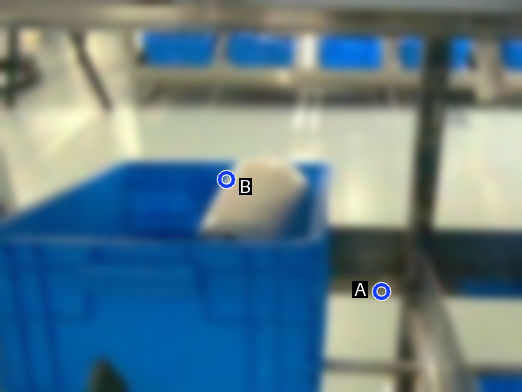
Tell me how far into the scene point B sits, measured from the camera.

901 mm

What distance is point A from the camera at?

958 mm

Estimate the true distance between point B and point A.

297 mm

